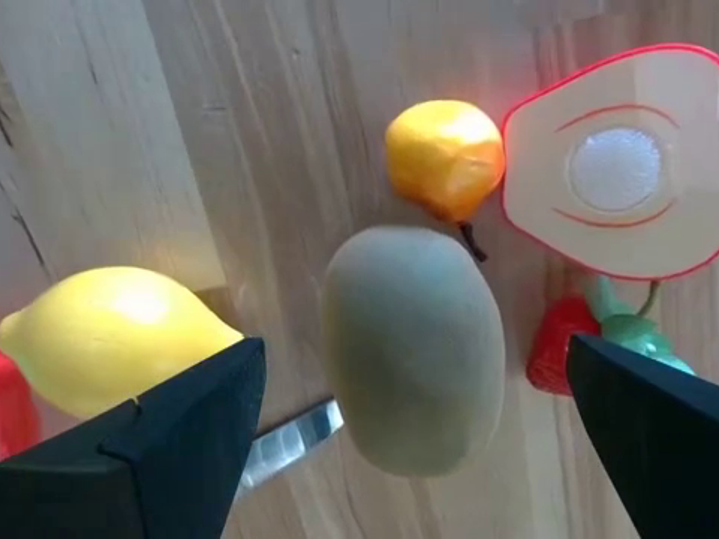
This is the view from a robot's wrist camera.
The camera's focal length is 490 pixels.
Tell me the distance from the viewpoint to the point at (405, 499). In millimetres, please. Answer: 180 millimetres
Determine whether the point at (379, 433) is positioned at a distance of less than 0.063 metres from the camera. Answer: nope
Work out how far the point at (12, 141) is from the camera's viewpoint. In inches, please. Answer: 5.7 inches
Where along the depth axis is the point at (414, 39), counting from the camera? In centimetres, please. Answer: 13.5 centimetres
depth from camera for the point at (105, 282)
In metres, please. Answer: 0.132 metres
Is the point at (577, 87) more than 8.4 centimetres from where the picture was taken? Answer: yep
